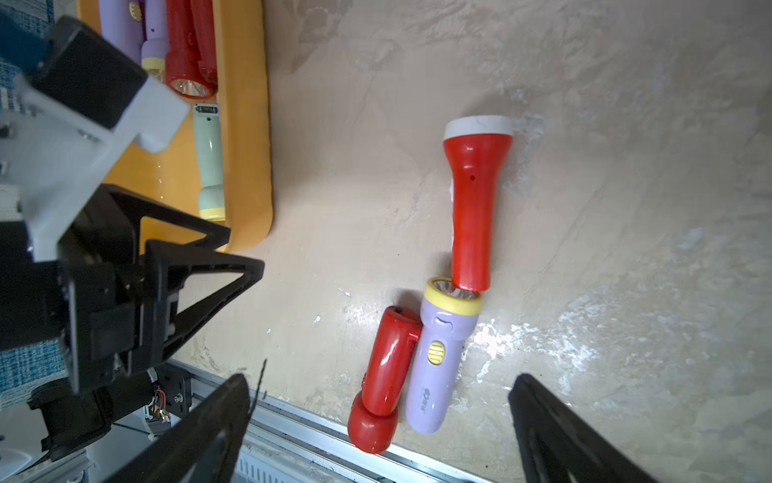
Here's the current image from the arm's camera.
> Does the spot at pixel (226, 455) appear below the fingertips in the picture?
yes
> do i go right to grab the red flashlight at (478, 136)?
yes
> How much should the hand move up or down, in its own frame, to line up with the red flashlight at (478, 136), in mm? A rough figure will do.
up 64 mm
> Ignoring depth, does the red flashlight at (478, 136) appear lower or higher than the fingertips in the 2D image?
higher
